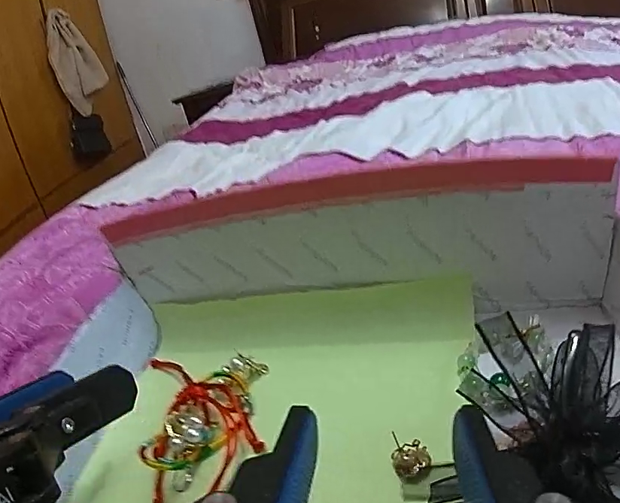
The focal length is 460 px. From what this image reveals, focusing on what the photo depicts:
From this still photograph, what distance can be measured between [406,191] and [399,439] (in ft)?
0.339

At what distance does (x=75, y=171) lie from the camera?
1.985 meters

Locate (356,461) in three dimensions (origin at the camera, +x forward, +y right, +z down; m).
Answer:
(0.168, 0.017, 0.082)

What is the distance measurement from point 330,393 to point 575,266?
129 mm

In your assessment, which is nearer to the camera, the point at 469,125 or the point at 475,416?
the point at 475,416

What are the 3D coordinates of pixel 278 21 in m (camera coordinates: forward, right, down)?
(1.822, -0.168, -0.994)

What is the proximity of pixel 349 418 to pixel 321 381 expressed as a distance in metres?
0.028

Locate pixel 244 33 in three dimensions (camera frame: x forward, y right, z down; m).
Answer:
(1.941, -0.328, -0.999)

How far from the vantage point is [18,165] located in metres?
1.693

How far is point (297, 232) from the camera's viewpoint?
223 millimetres

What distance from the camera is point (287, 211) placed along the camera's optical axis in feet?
0.707

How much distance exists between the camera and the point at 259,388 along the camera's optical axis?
222 mm

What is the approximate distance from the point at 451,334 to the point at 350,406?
0.199ft

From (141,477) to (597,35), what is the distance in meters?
1.340

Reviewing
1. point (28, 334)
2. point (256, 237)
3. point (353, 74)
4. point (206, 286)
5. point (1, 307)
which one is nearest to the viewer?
point (256, 237)

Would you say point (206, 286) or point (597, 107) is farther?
point (597, 107)

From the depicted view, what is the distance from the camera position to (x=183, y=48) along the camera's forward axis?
2.060 m

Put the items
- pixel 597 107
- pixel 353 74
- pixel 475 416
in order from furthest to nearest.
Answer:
pixel 353 74 > pixel 597 107 > pixel 475 416

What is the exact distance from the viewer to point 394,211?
201mm

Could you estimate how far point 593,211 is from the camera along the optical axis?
16.8 centimetres

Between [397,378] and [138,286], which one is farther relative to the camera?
[138,286]

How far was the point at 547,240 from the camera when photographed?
185 millimetres

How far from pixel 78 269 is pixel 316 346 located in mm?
324
